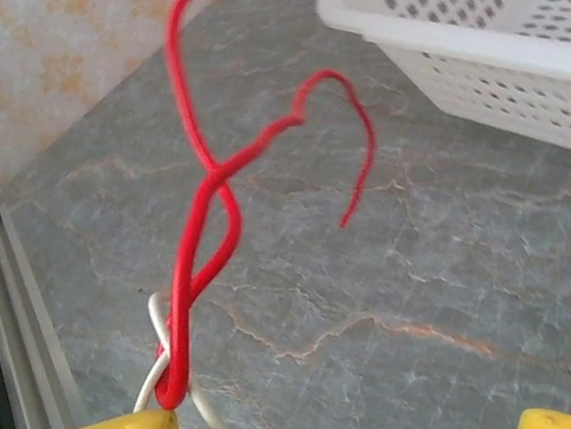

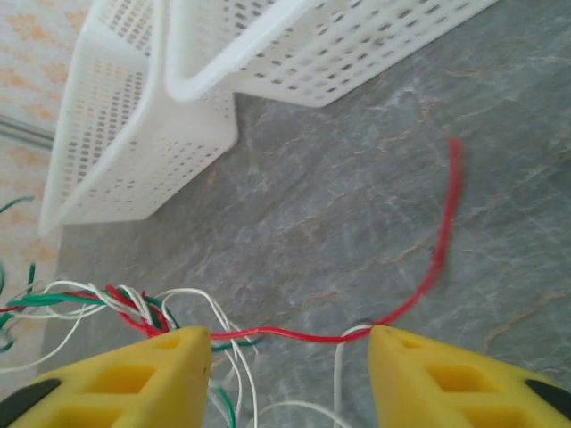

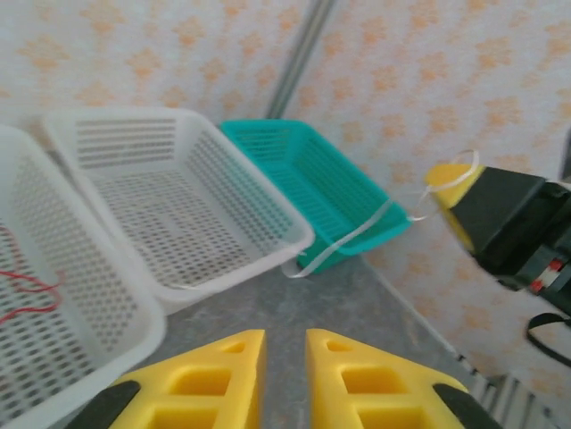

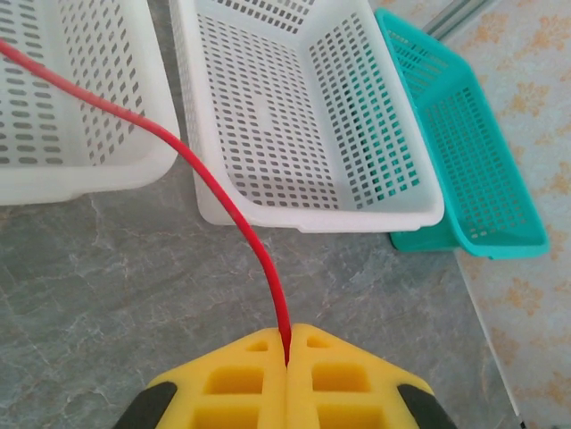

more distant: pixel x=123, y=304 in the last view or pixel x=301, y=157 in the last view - pixel x=301, y=157 in the last view
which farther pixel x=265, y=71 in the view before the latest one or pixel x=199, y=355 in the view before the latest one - pixel x=265, y=71 in the view before the latest one
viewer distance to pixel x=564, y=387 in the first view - 21.6 cm
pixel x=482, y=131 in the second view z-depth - 17.6 cm
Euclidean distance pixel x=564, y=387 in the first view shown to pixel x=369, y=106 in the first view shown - 24.8 cm
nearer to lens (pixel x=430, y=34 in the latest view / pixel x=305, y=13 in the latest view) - pixel x=305, y=13 in the latest view
